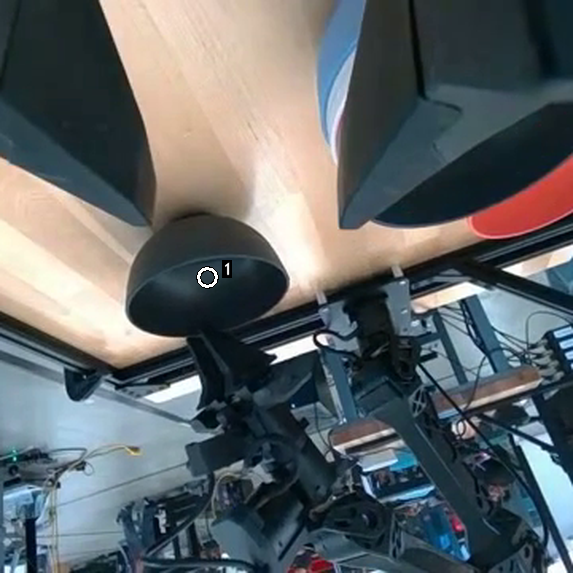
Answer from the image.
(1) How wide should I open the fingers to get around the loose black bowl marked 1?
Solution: Approximately 0.133 meters
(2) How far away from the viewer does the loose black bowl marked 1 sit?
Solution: Approximately 0.537 meters
